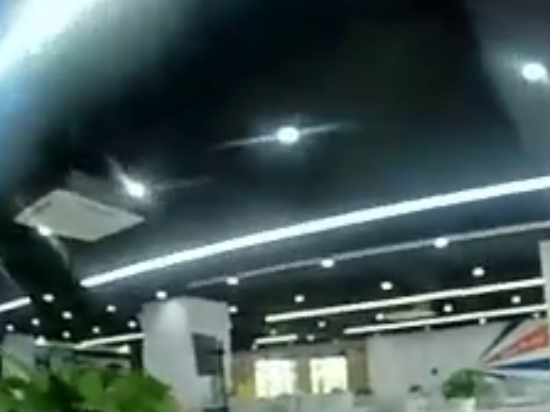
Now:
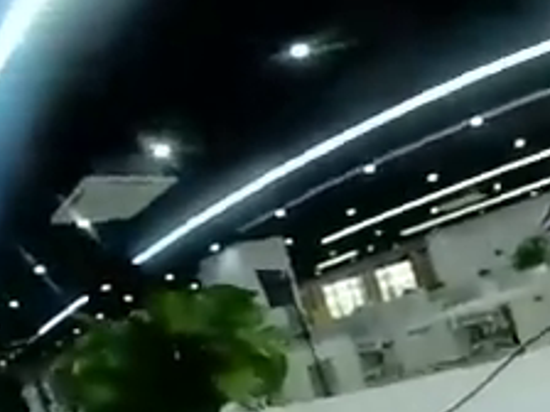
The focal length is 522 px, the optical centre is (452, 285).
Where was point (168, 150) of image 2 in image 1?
[141, 191]
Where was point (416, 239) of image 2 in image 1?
[357, 338]
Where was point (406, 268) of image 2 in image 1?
[341, 364]
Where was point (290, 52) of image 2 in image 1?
[278, 135]
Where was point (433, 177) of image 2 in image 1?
[387, 285]
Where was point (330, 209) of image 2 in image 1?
[280, 291]
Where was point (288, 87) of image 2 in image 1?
[268, 166]
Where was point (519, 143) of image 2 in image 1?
[477, 271]
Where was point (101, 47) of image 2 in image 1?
[108, 70]
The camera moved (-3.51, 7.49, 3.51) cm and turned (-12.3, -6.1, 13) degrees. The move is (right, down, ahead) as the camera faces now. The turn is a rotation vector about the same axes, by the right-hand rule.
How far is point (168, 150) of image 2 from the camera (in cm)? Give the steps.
In image 1: (141, 191)
Lens distortion: too large to triangulate
Depth: about 361.1 cm
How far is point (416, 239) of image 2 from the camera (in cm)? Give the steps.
In image 1: (357, 338)
Lens distortion: small
Without the rotation = (357, 338) rotated by (12.3, 6.1, -13) degrees = (415, 240)
Parallax in x = 415 - 416 = -1 px, too small to triangulate
Depth: about 540.3 cm
